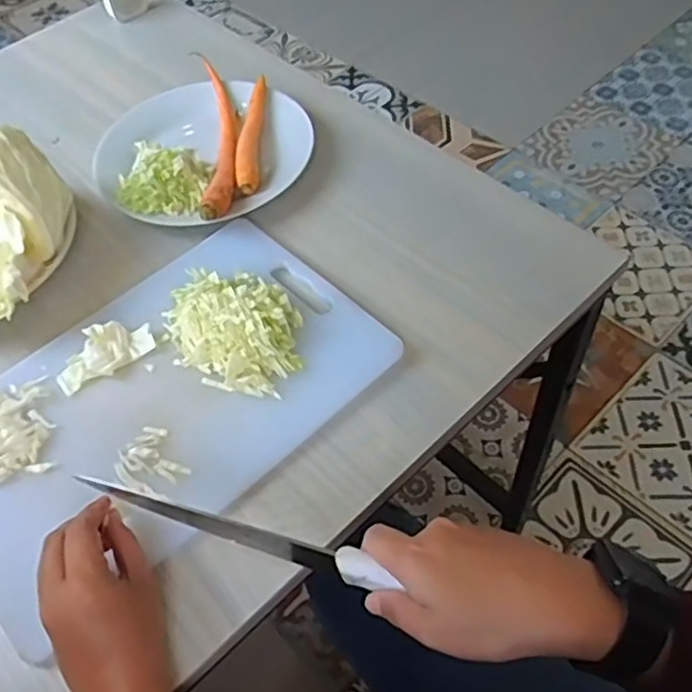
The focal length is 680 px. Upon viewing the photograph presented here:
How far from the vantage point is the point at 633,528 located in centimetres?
120.3

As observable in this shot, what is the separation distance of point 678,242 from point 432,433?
1.26 m

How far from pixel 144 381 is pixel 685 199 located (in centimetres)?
149.0

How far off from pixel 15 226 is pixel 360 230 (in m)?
0.31

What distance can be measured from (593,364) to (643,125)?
2.702 feet

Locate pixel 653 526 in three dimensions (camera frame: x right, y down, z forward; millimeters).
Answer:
(539, 316, 1200)

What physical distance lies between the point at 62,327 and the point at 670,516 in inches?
41.72

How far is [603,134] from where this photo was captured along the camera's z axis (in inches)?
69.86

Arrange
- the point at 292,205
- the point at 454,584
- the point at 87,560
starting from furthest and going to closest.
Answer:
the point at 292,205 > the point at 87,560 > the point at 454,584

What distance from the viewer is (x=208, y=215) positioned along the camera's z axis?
0.63 meters

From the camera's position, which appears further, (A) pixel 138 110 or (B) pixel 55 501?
(A) pixel 138 110

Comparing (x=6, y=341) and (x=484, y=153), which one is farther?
(x=484, y=153)

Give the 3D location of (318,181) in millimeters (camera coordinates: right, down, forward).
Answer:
(-28, -169, 701)

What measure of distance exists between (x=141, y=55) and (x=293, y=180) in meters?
0.36

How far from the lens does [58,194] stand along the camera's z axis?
2.036 feet

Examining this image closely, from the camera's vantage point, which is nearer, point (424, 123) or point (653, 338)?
point (653, 338)

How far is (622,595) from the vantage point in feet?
1.10

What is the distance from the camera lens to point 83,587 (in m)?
0.40

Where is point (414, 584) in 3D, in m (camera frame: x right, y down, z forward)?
(0.037, 0.128, 0.369)

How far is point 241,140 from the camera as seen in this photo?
71.6 centimetres

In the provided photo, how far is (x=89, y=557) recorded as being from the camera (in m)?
0.41

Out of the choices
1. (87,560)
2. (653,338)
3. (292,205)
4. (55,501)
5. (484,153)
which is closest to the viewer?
(87,560)

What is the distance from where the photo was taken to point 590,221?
1.65m
